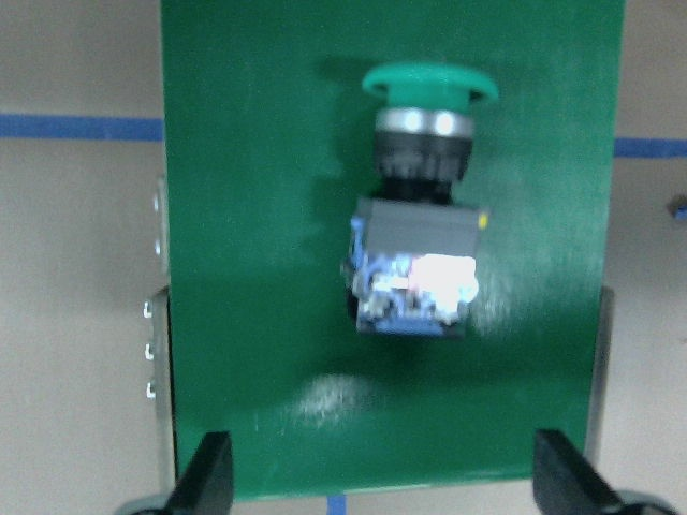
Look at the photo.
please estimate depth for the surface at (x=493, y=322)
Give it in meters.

0.174 m

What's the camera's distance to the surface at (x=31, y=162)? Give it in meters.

0.213 m

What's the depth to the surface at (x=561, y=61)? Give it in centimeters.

16.3 cm

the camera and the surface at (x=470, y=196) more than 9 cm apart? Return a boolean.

True

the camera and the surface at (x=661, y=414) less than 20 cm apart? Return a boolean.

False

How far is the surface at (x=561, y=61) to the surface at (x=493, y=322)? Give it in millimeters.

90 mm

